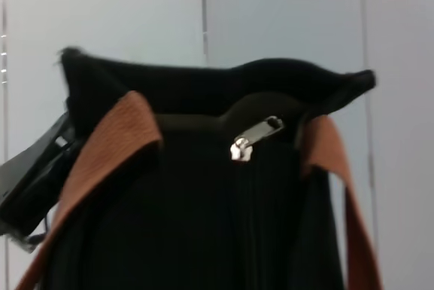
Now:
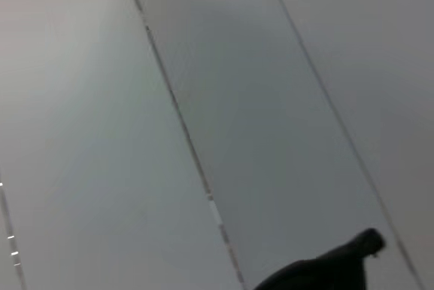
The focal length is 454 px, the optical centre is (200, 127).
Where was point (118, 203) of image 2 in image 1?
[111, 41]
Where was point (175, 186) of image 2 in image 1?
[171, 45]
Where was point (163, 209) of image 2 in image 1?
[153, 63]
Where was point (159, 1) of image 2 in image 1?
out of view
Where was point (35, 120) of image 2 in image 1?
out of view
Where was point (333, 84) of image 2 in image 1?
out of view
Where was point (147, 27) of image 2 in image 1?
out of view
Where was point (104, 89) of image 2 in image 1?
out of view
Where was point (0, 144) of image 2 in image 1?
out of view
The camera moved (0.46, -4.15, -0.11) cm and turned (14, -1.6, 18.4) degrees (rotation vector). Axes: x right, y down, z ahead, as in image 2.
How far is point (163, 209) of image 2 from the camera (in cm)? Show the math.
Same point in image 1: (153, 63)
Lens distortion: small
With the camera's turn undone = (153, 63) rotated by (-14, 1.6, -18.4) degrees = (166, 189)
Shift in y = 189 - 209 = -20 px
Pixels from centre = 189 - 127 = 62 px
Depth = (focal length · move down - pixels from centre · move ahead) / shift = (454 · (-4.15) - 62 · (-0.11)) / (-20) = (-1884.1 - (-6.82)) / (-20) = -1877.28 / (-20) = 93.9 cm
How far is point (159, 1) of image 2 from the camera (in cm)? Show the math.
Same point in image 1: out of view, so can't triangulate
Depth by eye ≈ 106.4 cm
